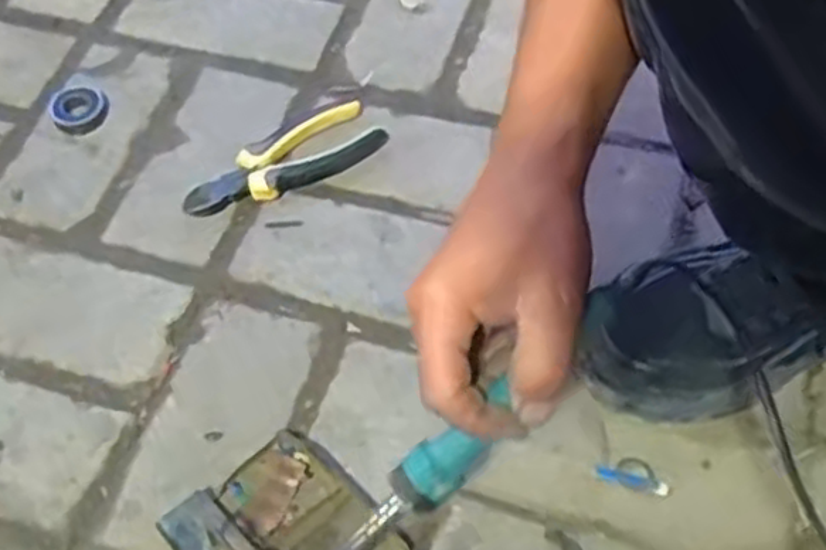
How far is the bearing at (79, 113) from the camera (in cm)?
69.9
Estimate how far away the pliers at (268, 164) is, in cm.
66.7
